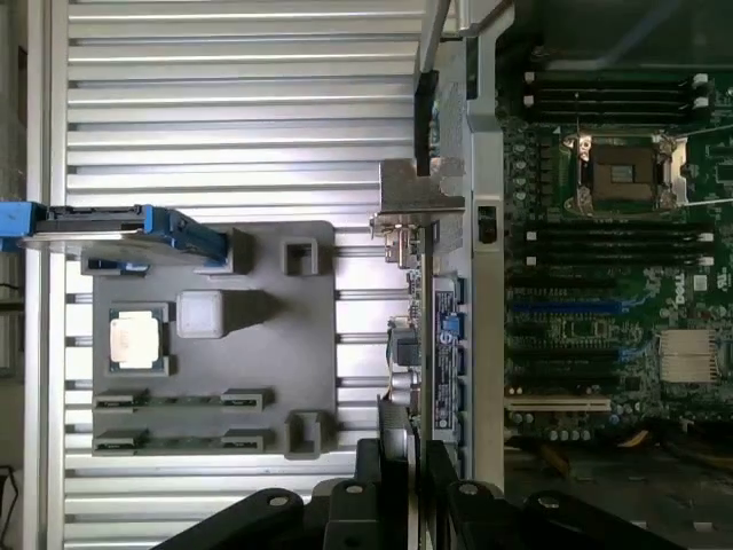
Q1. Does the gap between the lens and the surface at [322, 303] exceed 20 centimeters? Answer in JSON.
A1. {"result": true}

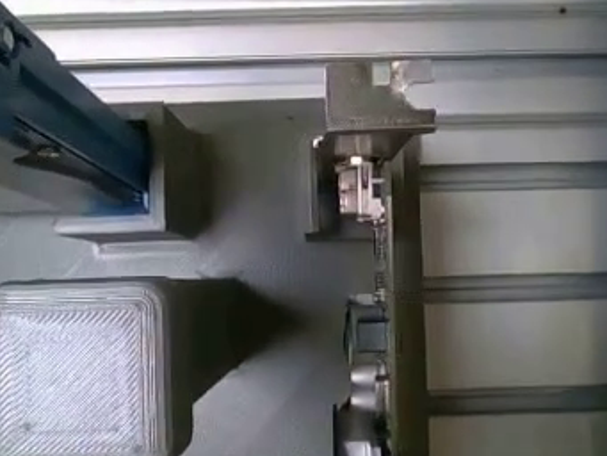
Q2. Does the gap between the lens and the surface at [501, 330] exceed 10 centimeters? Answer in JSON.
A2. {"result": true}

